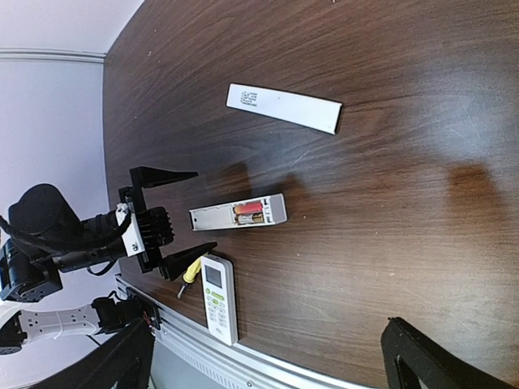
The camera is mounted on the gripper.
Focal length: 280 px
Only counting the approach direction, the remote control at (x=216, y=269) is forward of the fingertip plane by 22.5 centimeters.
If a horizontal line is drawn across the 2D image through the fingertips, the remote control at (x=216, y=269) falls above it.
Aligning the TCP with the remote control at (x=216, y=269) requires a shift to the left.
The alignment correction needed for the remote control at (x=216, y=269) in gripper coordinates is 6.5 centimeters to the left and 15.2 centimeters down.
